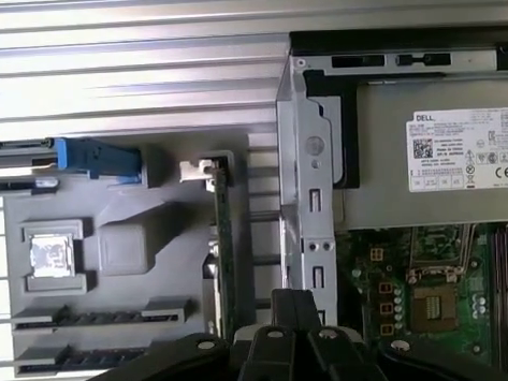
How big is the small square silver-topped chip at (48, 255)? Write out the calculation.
Real span ≈ 3.6 cm
Endpoints: (30, 255), (73, 255)
Span in pixels = 73 - 30 = 43 px
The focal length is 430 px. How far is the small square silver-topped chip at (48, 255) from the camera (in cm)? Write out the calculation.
Distance from the camera = focal length × real span / span in pixels = 430 × 3.6 / 43 = 36.0 cm
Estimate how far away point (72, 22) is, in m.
0.373
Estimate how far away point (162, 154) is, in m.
0.368
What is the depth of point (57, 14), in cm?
37.3
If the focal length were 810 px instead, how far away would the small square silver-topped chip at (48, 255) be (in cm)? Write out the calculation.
Distance from the camera = focal length × real span / span in pixels = 810 × 3.6 / 43 = 67.8 cm
